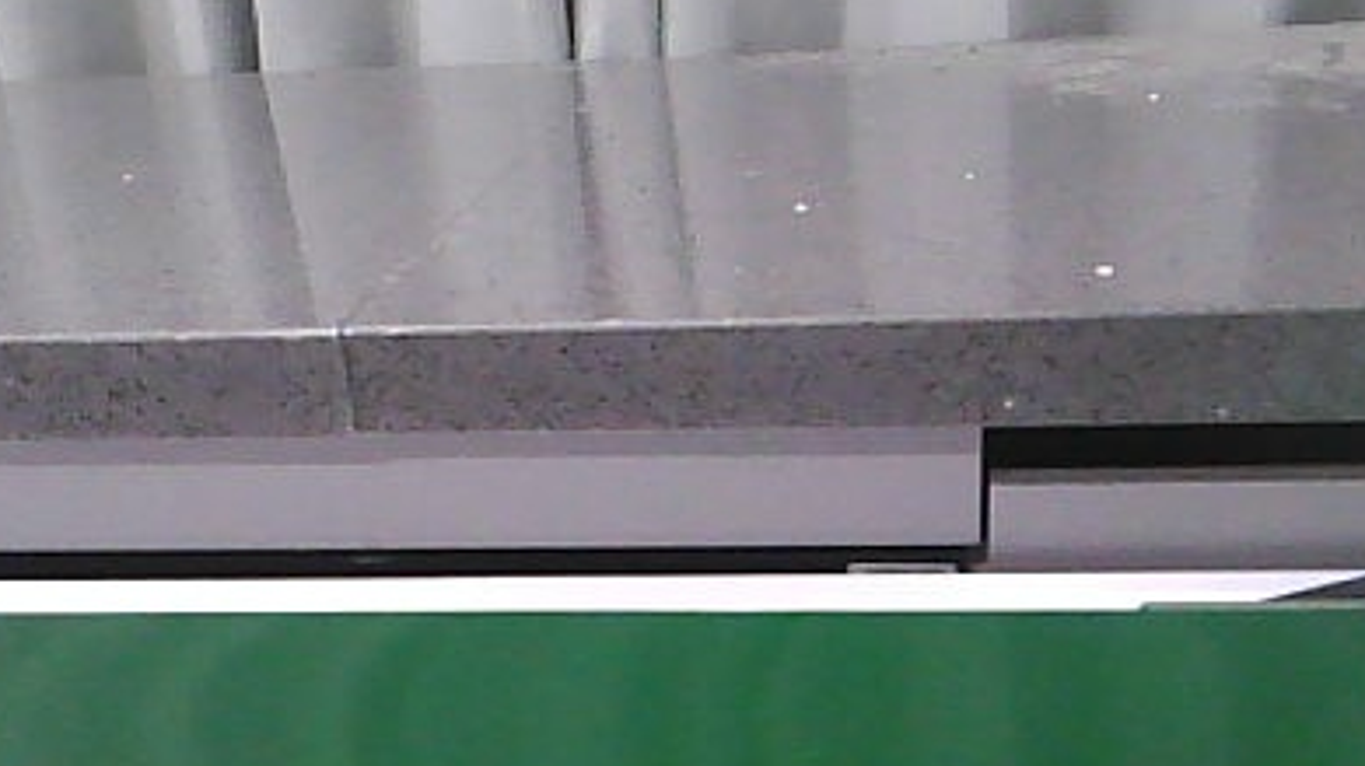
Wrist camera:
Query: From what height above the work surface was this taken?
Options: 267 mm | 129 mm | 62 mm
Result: 267 mm
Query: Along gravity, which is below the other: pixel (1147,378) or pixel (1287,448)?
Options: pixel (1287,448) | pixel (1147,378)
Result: pixel (1287,448)
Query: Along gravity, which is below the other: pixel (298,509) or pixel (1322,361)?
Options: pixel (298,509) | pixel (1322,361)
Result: pixel (298,509)
